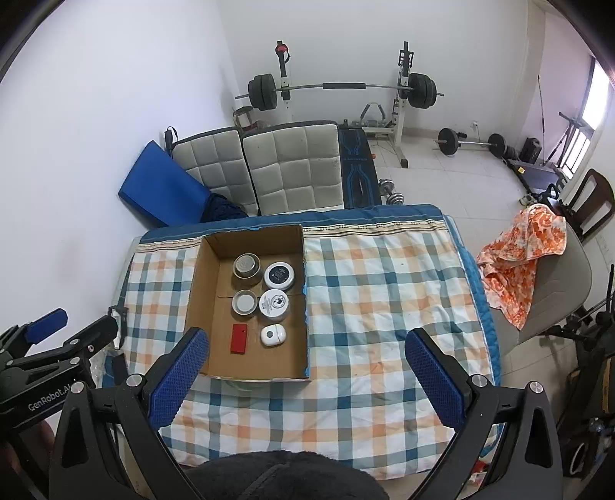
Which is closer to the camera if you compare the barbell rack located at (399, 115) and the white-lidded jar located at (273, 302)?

the white-lidded jar

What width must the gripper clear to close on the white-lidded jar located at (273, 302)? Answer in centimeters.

approx. 7.0 cm

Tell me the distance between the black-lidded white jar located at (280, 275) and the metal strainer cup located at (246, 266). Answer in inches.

approx. 3.3 in

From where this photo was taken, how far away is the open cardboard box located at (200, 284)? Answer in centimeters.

approx. 51.5 cm

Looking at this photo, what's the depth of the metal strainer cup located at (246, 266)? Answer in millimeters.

approx. 556 mm

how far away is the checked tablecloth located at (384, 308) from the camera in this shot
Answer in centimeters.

approx. 52.8 cm

